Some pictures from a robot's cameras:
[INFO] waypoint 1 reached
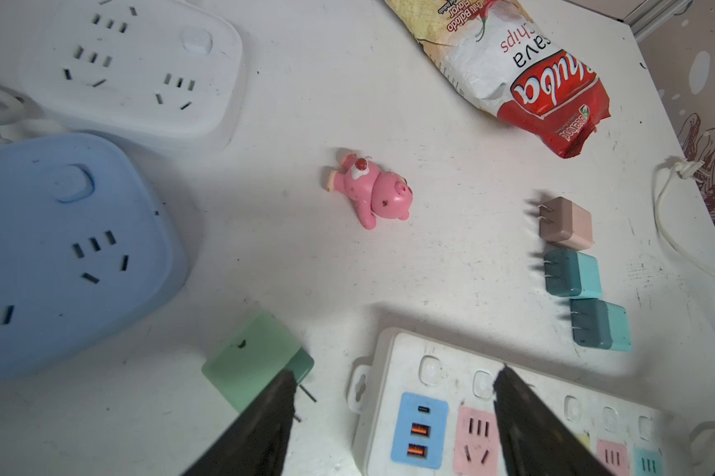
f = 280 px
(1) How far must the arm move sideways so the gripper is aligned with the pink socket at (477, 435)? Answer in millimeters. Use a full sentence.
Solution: The arm's lateral step to align the jaws with the pink socket at (477, 435) is 56 millimetres to the right.
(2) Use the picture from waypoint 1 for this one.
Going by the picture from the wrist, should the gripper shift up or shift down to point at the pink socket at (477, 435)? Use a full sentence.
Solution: For the fingers to point right at the pink socket at (477, 435), the wrist-cam view says move down.
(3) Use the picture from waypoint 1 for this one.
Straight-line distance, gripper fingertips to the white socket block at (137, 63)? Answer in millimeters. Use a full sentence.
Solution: From the end effector fingertips to the white socket block at (137, 63) it is 220 millimetres.
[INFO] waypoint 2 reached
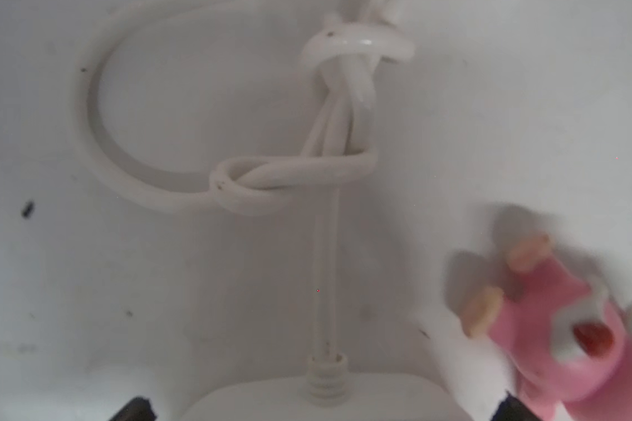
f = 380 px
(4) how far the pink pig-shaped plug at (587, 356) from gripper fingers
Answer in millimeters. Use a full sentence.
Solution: Right now, the pink pig-shaped plug at (587, 356) is 72 millimetres from the gripper tips.
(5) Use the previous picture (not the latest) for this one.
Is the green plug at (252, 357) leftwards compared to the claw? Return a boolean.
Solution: True
